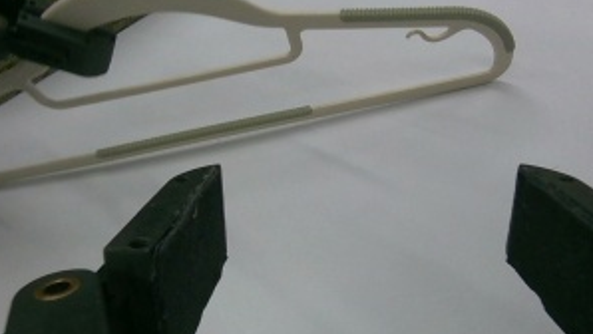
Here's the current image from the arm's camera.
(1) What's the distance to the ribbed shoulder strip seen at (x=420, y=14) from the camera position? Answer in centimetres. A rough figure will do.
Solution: 24 centimetres.
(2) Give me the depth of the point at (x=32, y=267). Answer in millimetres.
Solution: 261 millimetres.
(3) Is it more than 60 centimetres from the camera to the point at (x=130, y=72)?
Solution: No.
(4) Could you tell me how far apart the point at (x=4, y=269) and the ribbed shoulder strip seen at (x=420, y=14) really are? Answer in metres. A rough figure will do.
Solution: 0.28 metres.
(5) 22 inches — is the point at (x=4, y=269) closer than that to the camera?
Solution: Yes.
